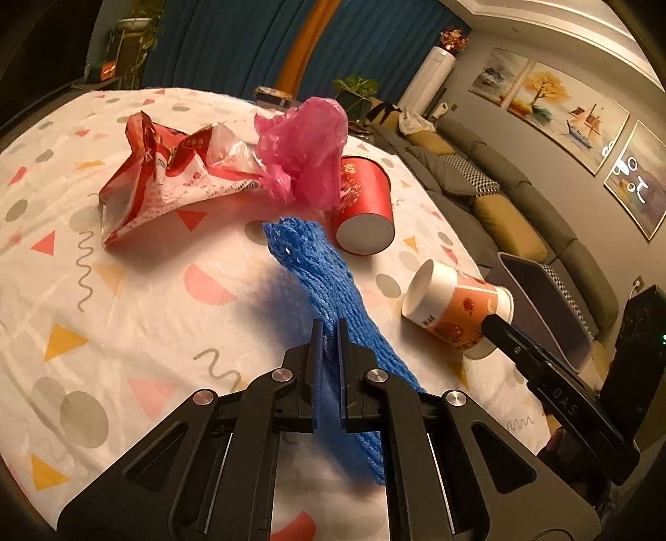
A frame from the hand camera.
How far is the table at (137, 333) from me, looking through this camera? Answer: approximately 10.5 cm
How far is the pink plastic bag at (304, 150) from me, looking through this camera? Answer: approximately 19.8 cm
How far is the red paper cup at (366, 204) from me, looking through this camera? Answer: approximately 20.0 cm
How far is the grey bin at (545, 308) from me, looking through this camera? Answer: approximately 37.5 cm
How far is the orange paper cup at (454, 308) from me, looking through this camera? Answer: approximately 16.6 cm
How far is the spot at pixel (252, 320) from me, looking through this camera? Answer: approximately 14.5 cm
